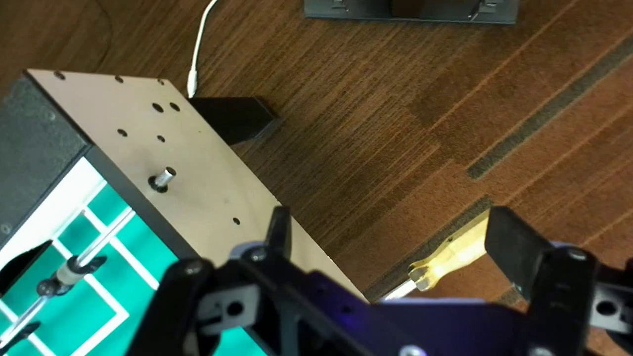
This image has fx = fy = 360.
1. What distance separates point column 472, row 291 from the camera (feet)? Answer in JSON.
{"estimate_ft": 4.4}
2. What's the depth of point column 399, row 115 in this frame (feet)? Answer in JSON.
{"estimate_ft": 4.1}
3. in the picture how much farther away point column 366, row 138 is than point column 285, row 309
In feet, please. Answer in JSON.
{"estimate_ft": 3.9}
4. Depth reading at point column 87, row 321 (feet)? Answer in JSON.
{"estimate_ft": 2.0}
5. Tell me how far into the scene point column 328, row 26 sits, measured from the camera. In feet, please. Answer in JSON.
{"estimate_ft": 4.1}
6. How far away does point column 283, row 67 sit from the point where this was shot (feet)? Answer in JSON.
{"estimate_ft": 4.2}
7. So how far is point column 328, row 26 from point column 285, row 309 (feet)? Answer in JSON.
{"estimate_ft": 4.2}
